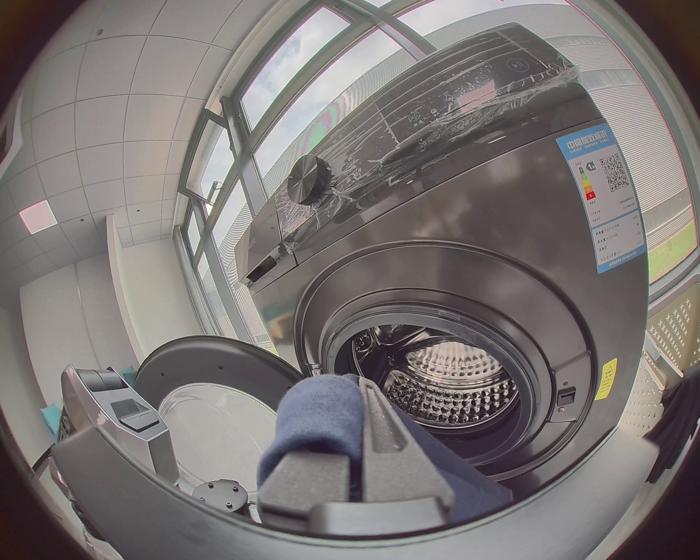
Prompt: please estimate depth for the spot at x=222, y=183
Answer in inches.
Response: 68.9 inches from the camera.

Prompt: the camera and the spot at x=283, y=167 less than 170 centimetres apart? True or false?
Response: true

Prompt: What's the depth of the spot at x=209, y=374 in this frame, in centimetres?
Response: Roughly 26.7 centimetres from the viewpoint.

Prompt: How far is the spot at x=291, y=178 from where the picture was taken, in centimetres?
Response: I'd estimate 21.0 centimetres.

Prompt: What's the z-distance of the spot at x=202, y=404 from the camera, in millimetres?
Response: About 244 millimetres.

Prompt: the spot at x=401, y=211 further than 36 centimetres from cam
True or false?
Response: false

